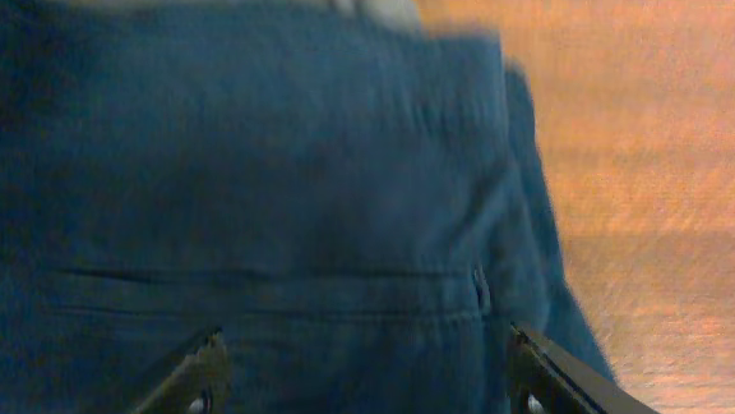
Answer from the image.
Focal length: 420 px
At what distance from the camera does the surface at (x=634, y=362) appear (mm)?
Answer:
177
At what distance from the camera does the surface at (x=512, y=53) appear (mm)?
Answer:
219
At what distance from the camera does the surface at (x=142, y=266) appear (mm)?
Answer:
178
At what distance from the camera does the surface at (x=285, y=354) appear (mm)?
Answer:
168
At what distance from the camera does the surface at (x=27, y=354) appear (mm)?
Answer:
166
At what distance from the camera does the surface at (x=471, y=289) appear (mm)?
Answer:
176
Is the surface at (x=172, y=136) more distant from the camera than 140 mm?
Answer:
yes
